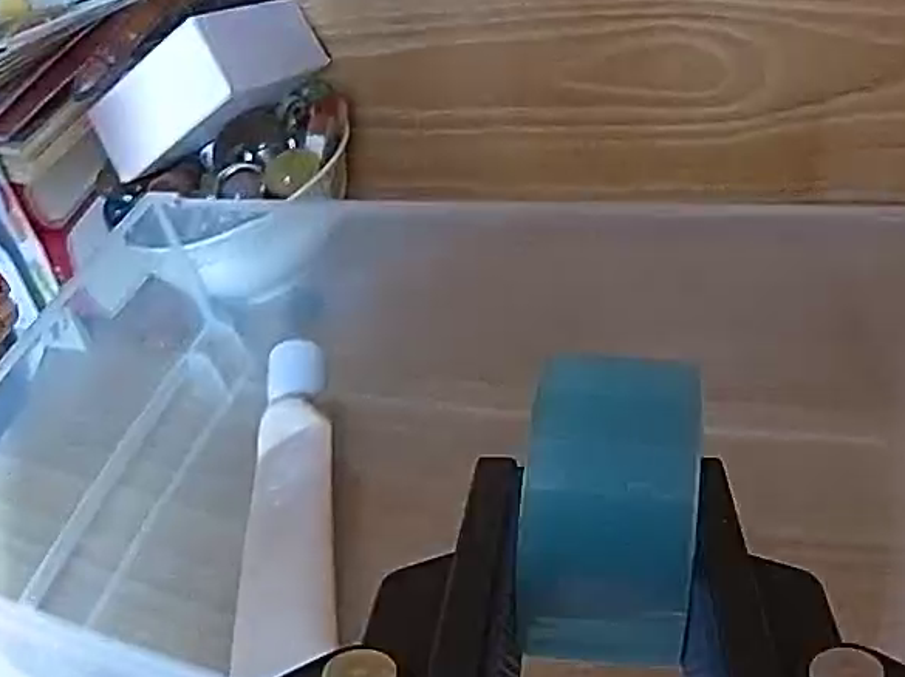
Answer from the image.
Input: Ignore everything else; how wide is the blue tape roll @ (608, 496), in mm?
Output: 18 millimeters
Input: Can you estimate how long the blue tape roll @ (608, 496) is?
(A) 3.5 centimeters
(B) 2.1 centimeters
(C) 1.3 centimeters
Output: (A)
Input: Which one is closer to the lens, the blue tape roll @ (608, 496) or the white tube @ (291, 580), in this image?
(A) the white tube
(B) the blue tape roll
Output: (B)
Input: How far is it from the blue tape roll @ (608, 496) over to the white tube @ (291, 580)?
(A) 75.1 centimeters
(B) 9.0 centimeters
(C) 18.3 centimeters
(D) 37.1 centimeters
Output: (C)
